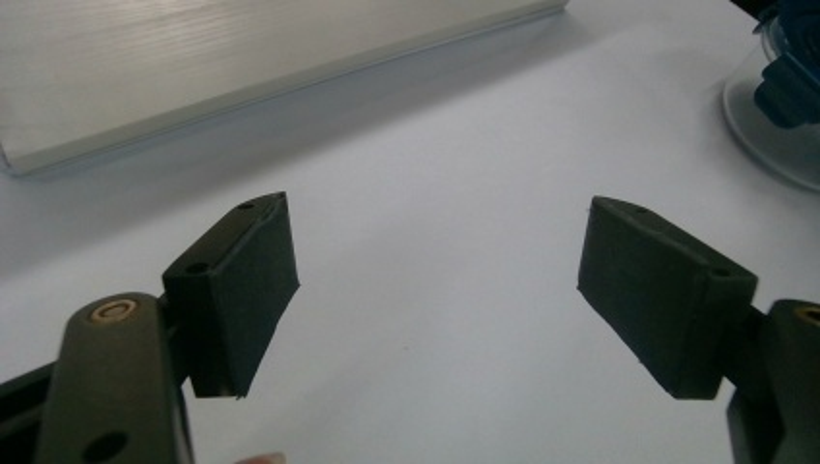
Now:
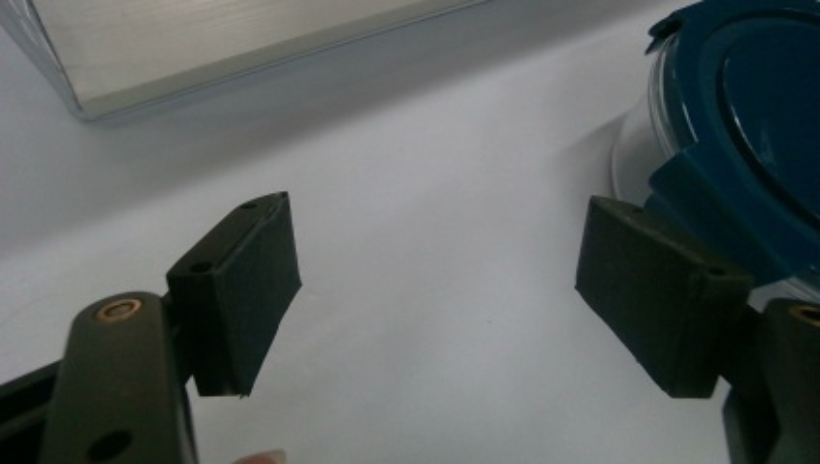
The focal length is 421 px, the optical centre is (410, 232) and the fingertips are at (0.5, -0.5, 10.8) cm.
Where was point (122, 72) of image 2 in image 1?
[55, 130]
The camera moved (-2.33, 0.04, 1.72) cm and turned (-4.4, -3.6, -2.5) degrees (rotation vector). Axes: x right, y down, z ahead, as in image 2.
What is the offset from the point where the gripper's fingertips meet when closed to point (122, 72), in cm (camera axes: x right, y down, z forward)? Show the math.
Same point in image 1: (55, 130)
Lens distortion: small
With the camera's turn undone = (55, 130) rotated by (4.4, 3.6, 2.5) degrees = (96, 86)
Shift in x = 96 - 122 = -26 px
Pixels from centre = 96 - 410 = -314 px
Depth = (focal length * move right - pixels from centre * move ahead) / shift = (421 * (-2.33) - (-314) * 1.72) / (-26) = (-980.93 - (-540.08)) / (-26) = -440.85 / (-26) = 17.0 cm
Right of the camera = (x - centre x) * depth / focal length = (122 - 410) * 17.0 / 421 = -11.6 cm
Down from the camera = (y - centre y) * depth / focal length = (72 - 232) * 17.0 / 421 = -6.5 cm
Offset = (right, down, depth) - fingertips = (-11.6, -6.5, 17.0) - (0.5, -0.5, 10.8) = (-12.1, -6.0, 6.2) cm
Would closing now pinch that exact spot? no
